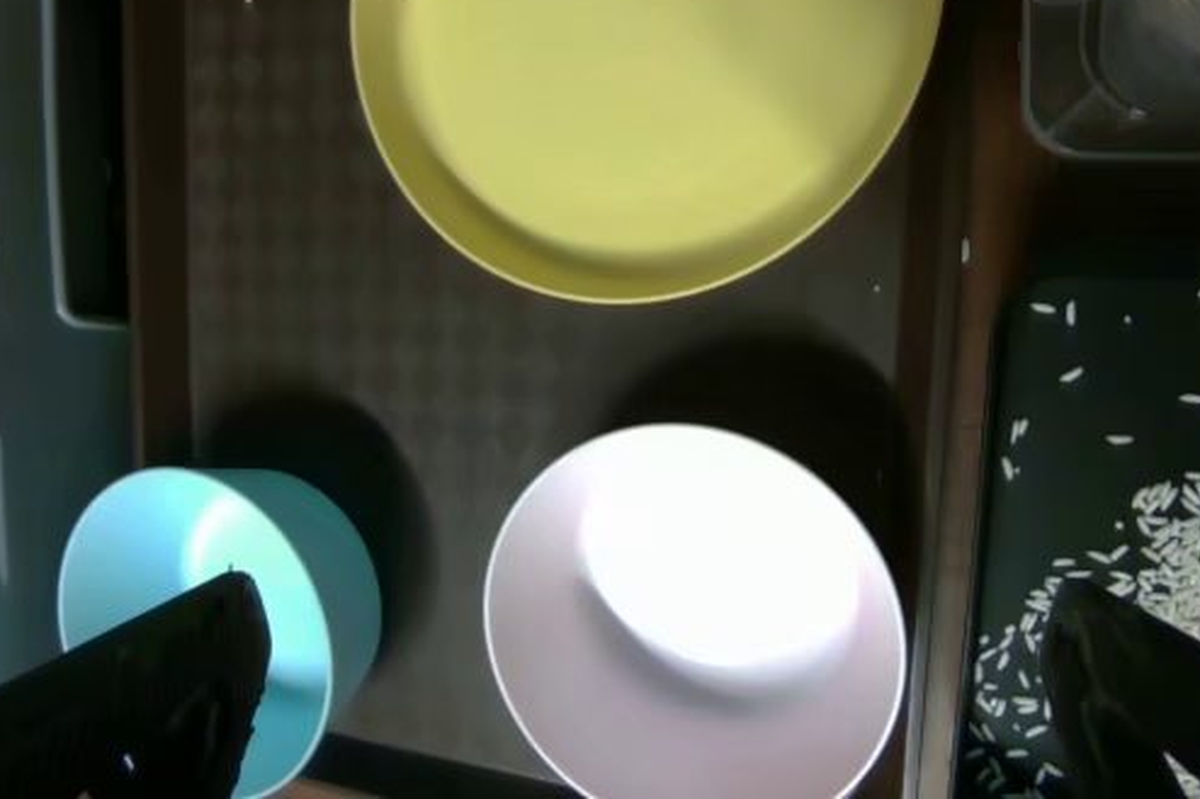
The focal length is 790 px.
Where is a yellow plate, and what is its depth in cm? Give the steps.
Position in the image: (642, 81)
Edges: (368, 114), (904, 114)
Span in the image = 904 - 368 = 536 px
Real span ≈ 17.1 cm
Distance = focal length * real span / span in the image = 790 * 17.1 / 536 = 25.2 cm
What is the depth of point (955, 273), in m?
0.233
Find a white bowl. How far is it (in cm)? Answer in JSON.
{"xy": [669, 503], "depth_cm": 26.1}
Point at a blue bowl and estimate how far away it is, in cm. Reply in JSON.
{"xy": [178, 523], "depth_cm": 30.5}
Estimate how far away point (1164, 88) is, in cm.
21.3
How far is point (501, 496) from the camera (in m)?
0.282
